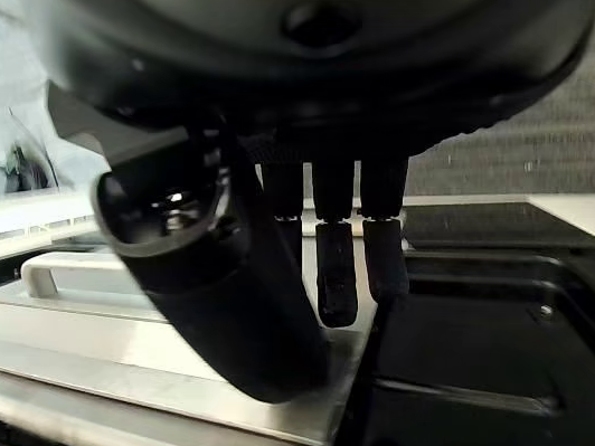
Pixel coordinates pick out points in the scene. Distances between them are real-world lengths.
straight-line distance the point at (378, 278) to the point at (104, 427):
4.5 inches
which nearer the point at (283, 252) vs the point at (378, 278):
The point at (283, 252)
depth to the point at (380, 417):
5.3 inches
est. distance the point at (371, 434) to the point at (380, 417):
0.4 inches
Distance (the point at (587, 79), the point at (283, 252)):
27.0 inches
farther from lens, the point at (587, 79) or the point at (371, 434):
The point at (587, 79)
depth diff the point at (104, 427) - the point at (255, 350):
1.5 inches
